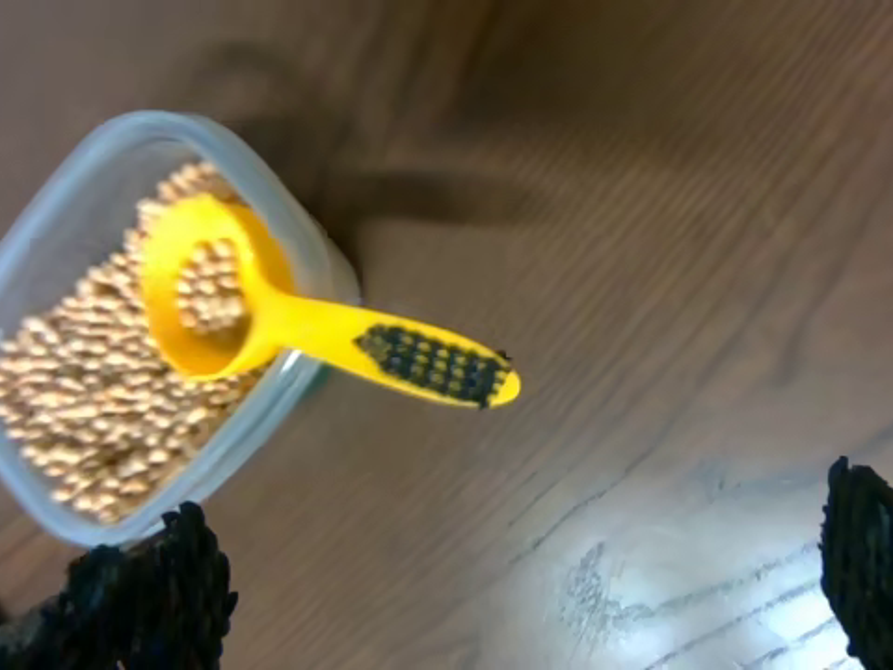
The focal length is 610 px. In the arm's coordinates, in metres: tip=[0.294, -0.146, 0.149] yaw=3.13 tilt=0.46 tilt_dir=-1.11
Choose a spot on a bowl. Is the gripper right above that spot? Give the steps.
Bowl: at (73, 222)
Going straight down, the gripper lands at: (587, 406)
Error right in the image ≈ -0.189 m
Error up in the image ≈ 0.073 m
Image right, in the arm's axes = (cos(yaw), sin(yaw)) = (cos(3.13), sin(3.13)) = (-1.000, 0.012)
Image up, in the arm's axes = (-sin(yaw), cos(yaw)) = (-0.012, -1.000)
Move = error right × image right + error up × image up = -0.189 × (-1.000, 0.012) + 0.073 × (-0.012, -1.000) = (0.188, -0.075) m
Target = tip + move = (0.294, -0.146) + (0.188, -0.075) = (0.482, -0.221) m
Length of the move = √(0.188² + (-0.075)²) = 0.202 m
Lined up (within 0.02 m)? 0.202 ≥ 0.02, so no
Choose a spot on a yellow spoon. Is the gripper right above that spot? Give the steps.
Yellow spoon: at (413, 356)
Going straight down, the gripper lands at: (587, 406)
Error right in the image ≈ -0.045 m
Error up in the image ≈ 0.025 m
Image right, in the arm's axes = (cos(yaw), sin(yaw)) = (cos(3.13), sin(3.13)) = (-1.000, 0.012)
Image up, in the arm's axes = (-sin(yaw), cos(yaw)) = (-0.012, -1.000)
Move = error right × image right + error up × image up = -0.045 × (-1.000, 0.012) + 0.025 × (-0.012, -1.000) = (0.045, -0.026) m
Target = tip + move = (0.294, -0.146) + (0.045, -0.026) = (0.339, -0.172) m
Length of the move = √(0.045² + (-0.026)²) = 0.052 m
Lined up (within 0.02 m)? 0.052 ≥ 0.02, so no
